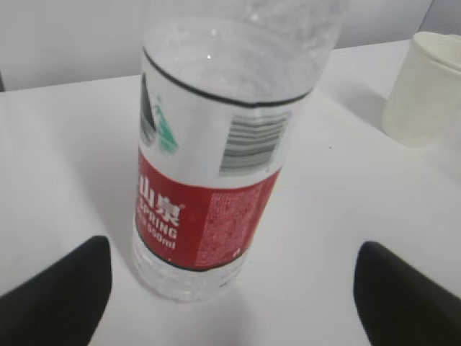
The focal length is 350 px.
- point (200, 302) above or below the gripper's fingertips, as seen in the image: Below
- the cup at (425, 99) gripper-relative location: Right 17 centimetres, up 1 centimetre, forward 21 centimetres
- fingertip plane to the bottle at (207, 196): 2 centimetres
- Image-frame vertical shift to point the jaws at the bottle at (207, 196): Up
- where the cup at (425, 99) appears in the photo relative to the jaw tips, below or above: Above
